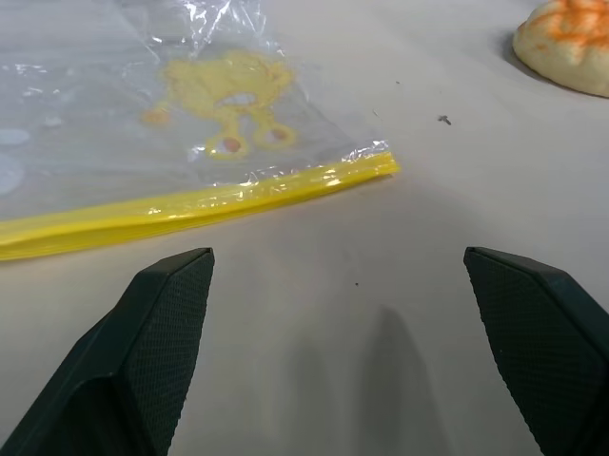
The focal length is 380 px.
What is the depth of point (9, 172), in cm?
13.5
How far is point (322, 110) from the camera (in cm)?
18.9
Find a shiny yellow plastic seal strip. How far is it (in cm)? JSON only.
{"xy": [119, 222], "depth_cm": 12.8}
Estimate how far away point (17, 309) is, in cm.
10.6
